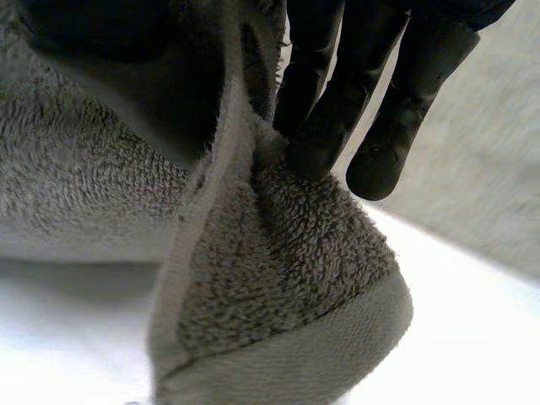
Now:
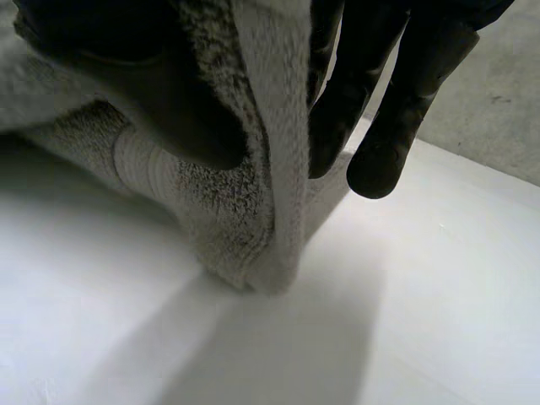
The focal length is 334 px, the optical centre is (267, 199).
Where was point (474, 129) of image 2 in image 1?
[498, 234]
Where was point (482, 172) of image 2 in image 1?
[510, 285]
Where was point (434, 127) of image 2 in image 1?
[456, 228]
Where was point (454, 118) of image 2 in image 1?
[477, 221]
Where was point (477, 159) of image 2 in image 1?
[503, 265]
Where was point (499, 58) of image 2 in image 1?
[523, 168]
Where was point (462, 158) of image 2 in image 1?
[487, 264]
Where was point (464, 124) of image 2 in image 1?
[488, 228]
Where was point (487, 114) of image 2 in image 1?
[512, 221]
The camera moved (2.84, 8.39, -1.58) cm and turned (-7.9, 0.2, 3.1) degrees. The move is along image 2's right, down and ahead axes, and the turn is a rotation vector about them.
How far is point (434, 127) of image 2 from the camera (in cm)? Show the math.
Match in image 1: (456, 228)
Lens distortion: small
Corrected for the turn = (456, 228) rotated by (7.9, -0.2, -3.1) degrees = (454, 172)
Parallax in y = 172 − 127 = 45 px
Pixels from centre = 172 − 199 = -27 px
Depth = (focal length × move down − pixels from centre × move ahead) / parallax = (334 × 8.39 − (-27) × (-1.58)) / 45 = (2802.26 − 42.66) / 45 = 2759.6 / 45 = 61.3 cm
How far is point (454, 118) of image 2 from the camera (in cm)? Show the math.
Match in image 1: (477, 221)
Lens distortion: small
Corrected for the turn = (477, 221) rotated by (7.9, -0.2, -3.1) degrees = (476, 164)
Parallax in y = 164 − 118 = 46 px
Pixels from centre = 164 − 199 = -35 px
Depth = (focal length × move down − pixels from centre × move ahead) / parallax = (334 × 8.39 − (-35) × (-1.58)) / 46 = (2802.26 − 55.3) / 46 = 2746.96 / 46 = 59.7 cm
